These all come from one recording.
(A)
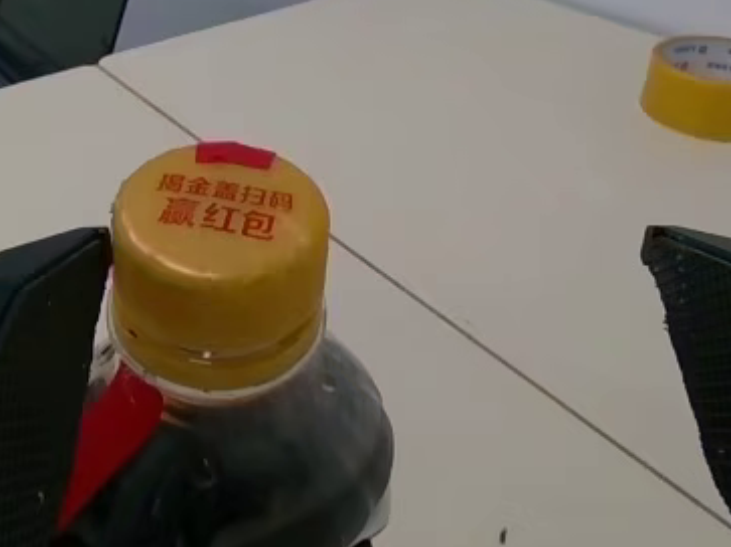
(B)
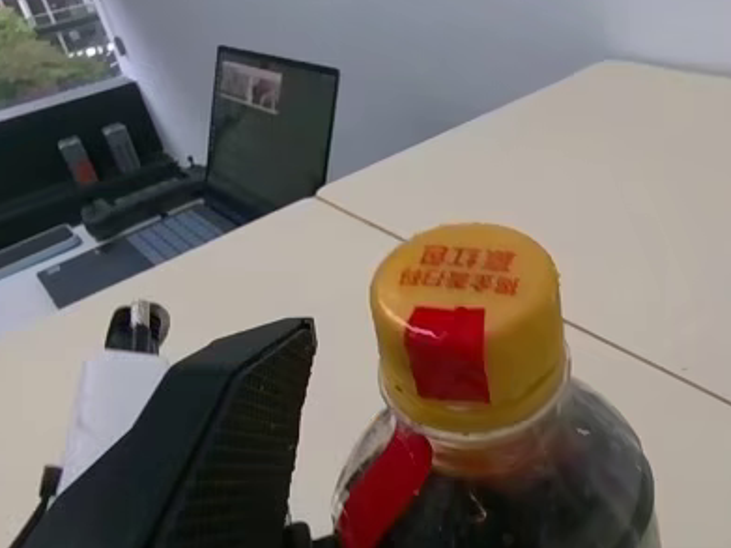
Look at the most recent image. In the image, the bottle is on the right.
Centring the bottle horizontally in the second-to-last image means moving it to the right.
